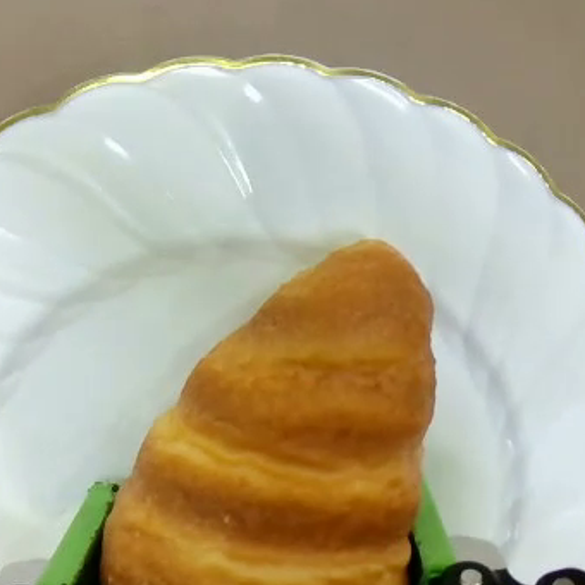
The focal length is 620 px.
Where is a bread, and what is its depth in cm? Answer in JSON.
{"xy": [281, 455], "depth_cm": 11.0}
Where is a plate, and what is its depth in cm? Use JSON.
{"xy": [104, 246], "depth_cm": 13.2}
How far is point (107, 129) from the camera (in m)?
0.12
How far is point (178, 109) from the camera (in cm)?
12.3
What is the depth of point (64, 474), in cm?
14.5
